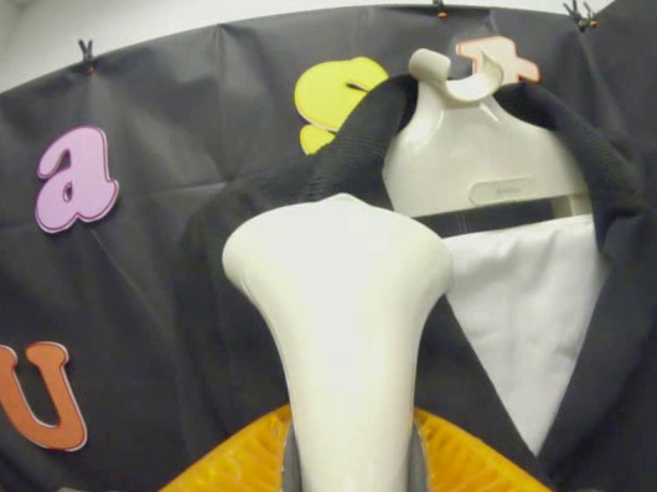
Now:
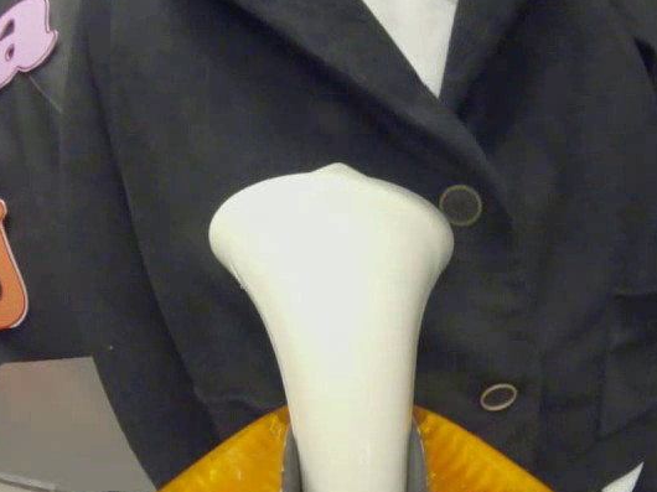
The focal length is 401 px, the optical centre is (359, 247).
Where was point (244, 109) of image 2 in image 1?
out of view
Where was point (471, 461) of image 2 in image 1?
on the gripper
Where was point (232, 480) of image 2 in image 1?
on the gripper
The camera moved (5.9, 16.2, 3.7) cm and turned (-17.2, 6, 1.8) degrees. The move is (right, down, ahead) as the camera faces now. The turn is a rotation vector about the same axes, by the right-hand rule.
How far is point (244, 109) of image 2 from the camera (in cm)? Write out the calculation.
Match in image 1: out of view, so can't triangulate
Depth ≈ 17.3 cm
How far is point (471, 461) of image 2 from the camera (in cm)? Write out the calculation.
Match in image 1: it moves with the camera, so can't triangulate
Depth ≈ 9.5 cm
